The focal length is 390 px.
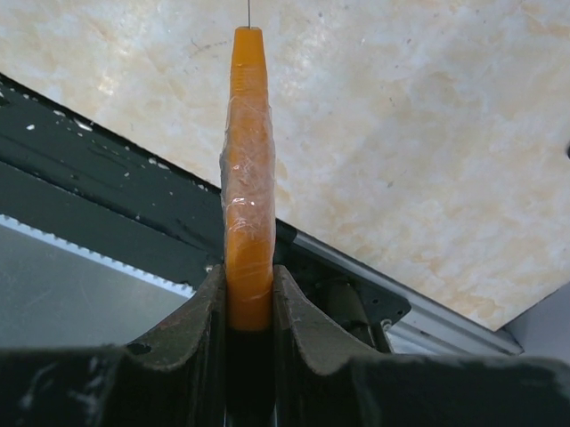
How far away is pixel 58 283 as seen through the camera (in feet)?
1.220

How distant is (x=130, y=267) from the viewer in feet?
1.219

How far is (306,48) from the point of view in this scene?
0.279 meters

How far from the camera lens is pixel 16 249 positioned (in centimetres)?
34.2

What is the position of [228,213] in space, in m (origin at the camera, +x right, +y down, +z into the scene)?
(-0.018, 0.000, 0.123)

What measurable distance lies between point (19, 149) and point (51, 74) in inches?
2.80

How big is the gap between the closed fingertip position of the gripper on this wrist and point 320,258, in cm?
25.2

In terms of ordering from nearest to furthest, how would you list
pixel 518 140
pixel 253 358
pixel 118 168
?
pixel 253 358, pixel 118 168, pixel 518 140

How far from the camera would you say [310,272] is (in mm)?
398

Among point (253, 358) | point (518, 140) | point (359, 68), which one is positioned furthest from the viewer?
point (518, 140)

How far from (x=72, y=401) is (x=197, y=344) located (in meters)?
0.043

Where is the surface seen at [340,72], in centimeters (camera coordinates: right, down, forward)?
(4.1, -10.6, 29.3)

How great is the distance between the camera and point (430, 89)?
1.015 ft

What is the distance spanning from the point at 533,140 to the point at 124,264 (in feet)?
1.293

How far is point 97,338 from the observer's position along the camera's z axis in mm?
426

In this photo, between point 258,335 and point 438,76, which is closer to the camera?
point 258,335

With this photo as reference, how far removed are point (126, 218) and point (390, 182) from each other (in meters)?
0.241

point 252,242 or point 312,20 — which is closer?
point 252,242

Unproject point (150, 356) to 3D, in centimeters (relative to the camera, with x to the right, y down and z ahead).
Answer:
(-2.3, 2.4, 6.3)

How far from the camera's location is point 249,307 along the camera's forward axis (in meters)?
0.118

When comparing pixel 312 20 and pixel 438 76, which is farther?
pixel 438 76

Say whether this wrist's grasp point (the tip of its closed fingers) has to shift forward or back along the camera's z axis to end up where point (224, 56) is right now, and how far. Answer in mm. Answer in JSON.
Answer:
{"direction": "forward", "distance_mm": 127}

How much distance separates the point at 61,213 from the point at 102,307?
12.5 cm

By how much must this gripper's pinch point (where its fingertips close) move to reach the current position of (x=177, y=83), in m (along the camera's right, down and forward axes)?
(-0.067, -0.118, 0.133)

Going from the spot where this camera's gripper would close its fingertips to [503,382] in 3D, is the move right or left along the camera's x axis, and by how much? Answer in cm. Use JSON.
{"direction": "right", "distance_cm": 3.1}

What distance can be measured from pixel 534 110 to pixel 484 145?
0.046 m

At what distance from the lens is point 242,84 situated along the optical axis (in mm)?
127
